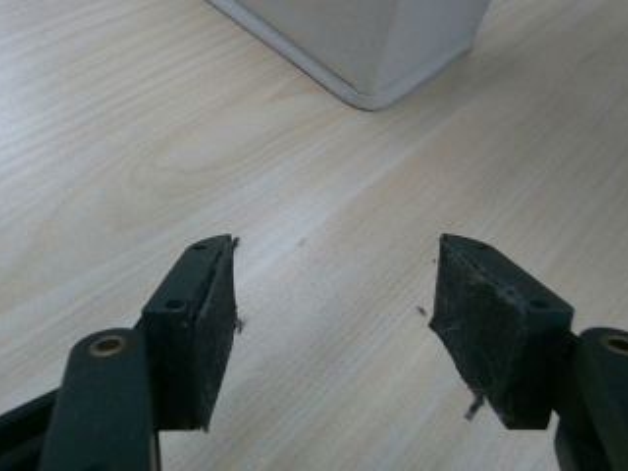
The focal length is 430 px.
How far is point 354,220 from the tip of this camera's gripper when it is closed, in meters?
0.074

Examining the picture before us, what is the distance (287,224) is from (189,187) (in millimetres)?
46

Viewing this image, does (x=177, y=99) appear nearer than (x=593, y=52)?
Yes

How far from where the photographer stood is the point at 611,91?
9.99 inches

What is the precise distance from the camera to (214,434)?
0.137 meters

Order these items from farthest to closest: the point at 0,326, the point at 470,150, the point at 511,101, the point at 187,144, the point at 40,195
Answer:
the point at 511,101 → the point at 470,150 → the point at 187,144 → the point at 40,195 → the point at 0,326

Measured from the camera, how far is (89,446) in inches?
1.94

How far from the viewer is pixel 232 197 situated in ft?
0.602

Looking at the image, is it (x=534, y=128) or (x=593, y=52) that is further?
(x=593, y=52)

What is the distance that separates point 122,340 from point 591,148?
247mm

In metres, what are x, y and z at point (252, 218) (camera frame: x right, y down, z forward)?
(-0.026, -0.007, 0.180)

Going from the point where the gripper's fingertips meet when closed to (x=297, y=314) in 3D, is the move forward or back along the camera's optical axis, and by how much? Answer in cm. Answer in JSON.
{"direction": "forward", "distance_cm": 4.7}

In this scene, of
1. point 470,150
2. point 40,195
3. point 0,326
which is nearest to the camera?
point 0,326

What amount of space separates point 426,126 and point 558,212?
2.95 inches

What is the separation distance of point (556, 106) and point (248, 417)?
0.750 feet

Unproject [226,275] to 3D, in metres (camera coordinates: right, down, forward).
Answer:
(-0.020, 0.009, 0.097)

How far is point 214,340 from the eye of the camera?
0.274 ft

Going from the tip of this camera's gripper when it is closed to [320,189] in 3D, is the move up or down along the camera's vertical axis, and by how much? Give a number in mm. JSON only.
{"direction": "up", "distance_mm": 28}

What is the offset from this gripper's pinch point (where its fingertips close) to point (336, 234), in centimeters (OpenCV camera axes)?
(0.3, -0.8, 6.7)

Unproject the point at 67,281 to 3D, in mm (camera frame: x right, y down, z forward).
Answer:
(-92, 17, 156)

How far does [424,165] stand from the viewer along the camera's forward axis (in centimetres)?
20.6

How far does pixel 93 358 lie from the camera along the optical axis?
64mm

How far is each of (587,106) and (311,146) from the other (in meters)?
0.165

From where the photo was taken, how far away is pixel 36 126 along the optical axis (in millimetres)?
188

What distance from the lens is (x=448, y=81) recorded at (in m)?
0.239

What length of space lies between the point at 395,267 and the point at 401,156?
0.201 ft

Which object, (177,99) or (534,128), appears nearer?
(177,99)
